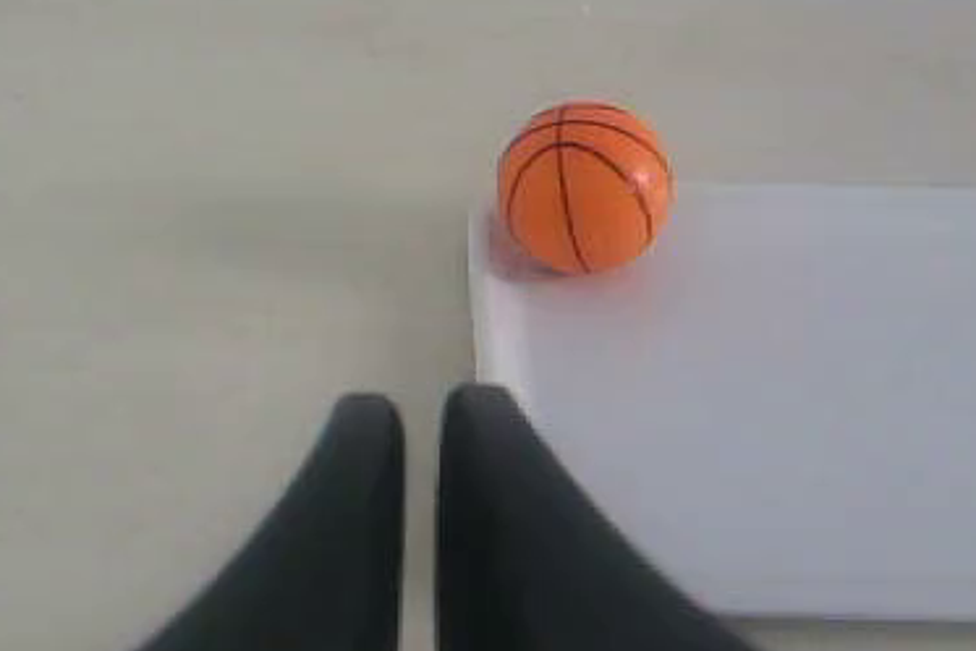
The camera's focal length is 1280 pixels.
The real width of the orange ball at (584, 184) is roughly 0.060m.
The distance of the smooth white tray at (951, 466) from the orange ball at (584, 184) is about 0.138m.
